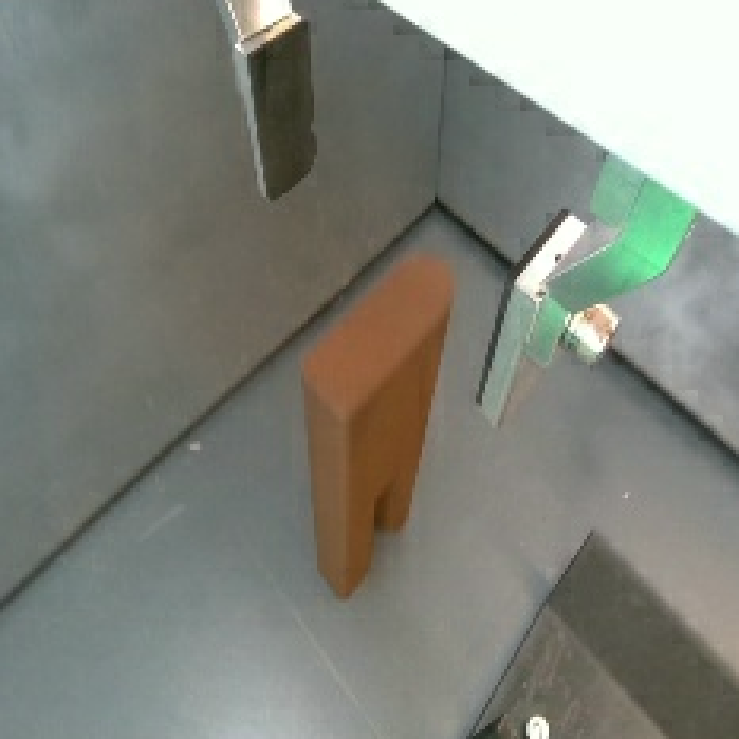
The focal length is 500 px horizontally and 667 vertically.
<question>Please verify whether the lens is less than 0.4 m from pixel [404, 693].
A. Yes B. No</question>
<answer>A</answer>
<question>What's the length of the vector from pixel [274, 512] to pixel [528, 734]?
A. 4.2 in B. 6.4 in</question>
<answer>B</answer>
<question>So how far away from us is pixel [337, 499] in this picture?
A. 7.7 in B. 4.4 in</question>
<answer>A</answer>
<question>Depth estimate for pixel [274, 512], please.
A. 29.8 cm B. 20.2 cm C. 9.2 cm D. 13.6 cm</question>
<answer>A</answer>
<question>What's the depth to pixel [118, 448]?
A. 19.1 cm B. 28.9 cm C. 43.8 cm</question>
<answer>B</answer>
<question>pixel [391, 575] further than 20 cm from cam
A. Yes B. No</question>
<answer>A</answer>
